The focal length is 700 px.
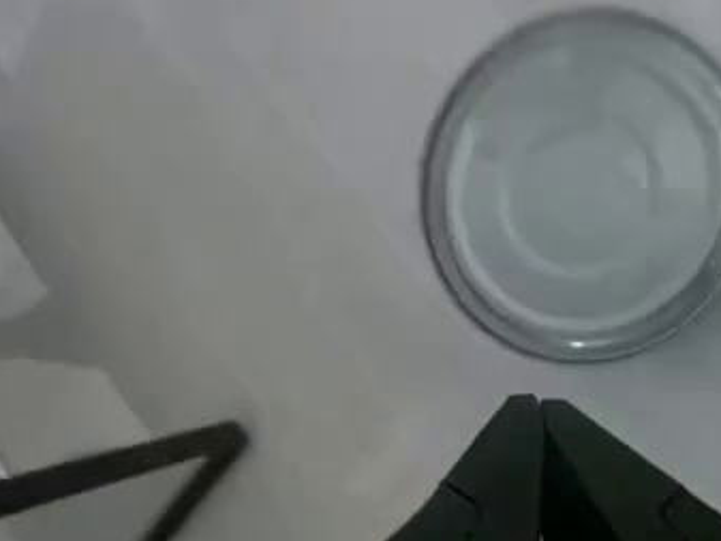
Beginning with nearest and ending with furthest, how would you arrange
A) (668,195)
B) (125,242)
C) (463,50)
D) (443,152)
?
(668,195) < (443,152) < (463,50) < (125,242)

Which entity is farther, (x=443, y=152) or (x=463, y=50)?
(x=463, y=50)

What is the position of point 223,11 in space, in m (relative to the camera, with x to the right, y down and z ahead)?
(-0.050, -0.097, 0.278)

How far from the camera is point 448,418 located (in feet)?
0.740

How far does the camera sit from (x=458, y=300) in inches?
7.22

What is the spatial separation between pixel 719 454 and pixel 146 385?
0.769 feet

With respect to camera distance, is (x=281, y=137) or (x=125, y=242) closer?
(x=281, y=137)

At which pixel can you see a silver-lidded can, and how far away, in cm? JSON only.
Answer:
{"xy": [587, 184], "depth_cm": 16.3}

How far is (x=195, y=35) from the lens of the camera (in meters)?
0.287

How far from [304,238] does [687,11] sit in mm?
147

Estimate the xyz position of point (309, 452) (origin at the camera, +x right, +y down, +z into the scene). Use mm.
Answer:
(-18, 68, 262)

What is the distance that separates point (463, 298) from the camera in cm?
18.2

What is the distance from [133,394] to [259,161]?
123 millimetres

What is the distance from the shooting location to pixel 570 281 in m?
0.165

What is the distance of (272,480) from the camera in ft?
0.897

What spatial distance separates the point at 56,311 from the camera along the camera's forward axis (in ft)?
1.149

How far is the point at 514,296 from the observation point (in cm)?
17.4

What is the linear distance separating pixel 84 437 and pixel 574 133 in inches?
10.84
